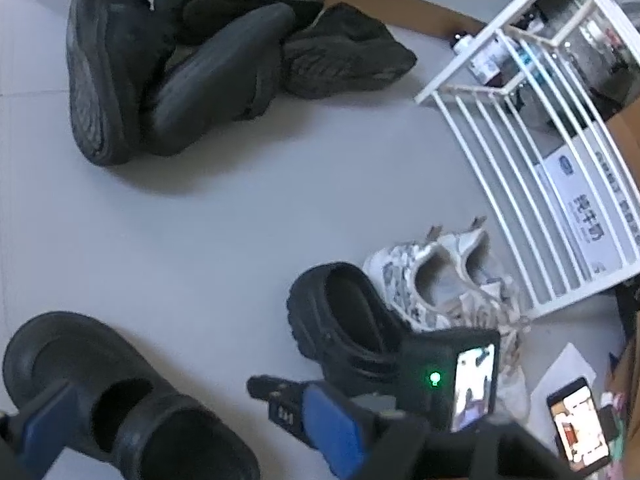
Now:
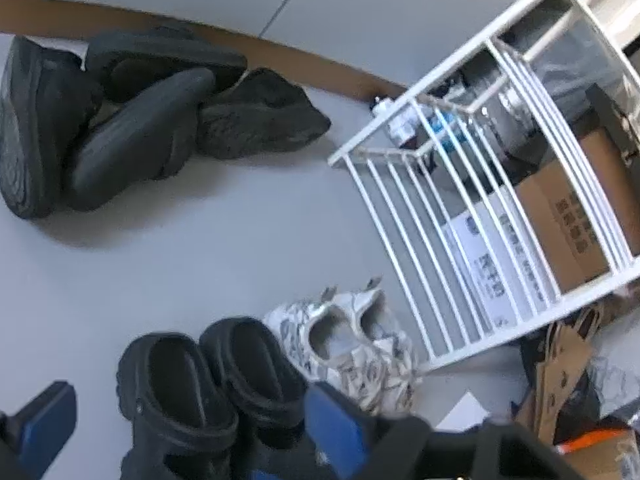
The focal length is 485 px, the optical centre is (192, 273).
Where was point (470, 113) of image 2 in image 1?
[555, 47]
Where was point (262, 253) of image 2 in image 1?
[358, 195]
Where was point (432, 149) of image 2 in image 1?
[519, 85]
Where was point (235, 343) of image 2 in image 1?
[329, 293]
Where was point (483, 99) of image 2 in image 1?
[564, 33]
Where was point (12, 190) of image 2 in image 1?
[88, 136]
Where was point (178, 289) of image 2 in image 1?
[272, 235]
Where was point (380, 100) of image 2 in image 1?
[460, 37]
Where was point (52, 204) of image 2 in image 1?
[132, 148]
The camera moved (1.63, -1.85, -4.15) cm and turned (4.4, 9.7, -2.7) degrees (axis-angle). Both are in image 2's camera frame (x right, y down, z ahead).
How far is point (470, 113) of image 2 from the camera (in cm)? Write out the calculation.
Match in image 1: (555, 47)
Lens distortion: too large to triangulate
Estimated depth: about 79.1 cm
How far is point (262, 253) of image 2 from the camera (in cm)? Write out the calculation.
Match in image 1: (358, 195)
Lens distortion: too large to triangulate
Estimated depth: about 70.0 cm
